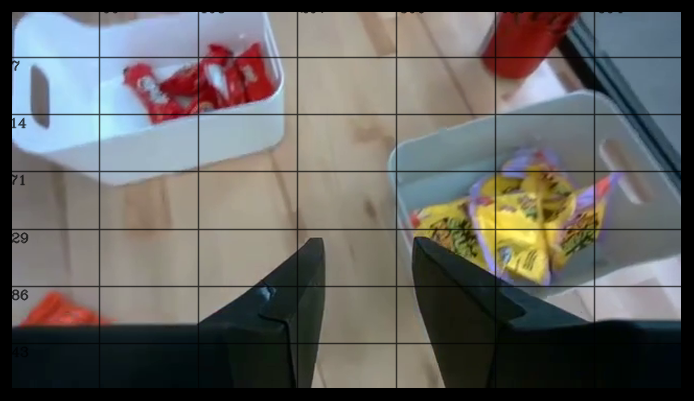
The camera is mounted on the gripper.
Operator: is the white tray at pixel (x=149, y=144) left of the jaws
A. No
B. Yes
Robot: B
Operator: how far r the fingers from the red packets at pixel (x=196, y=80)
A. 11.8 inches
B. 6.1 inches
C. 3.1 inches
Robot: A
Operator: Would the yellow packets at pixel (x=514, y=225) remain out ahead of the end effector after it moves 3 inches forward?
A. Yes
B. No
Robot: A
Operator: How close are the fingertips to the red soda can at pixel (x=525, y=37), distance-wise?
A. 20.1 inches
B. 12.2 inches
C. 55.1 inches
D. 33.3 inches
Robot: B
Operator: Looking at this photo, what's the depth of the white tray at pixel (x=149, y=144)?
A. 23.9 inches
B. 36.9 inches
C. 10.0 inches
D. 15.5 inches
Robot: C
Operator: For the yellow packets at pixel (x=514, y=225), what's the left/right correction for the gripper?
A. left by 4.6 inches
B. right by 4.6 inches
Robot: B
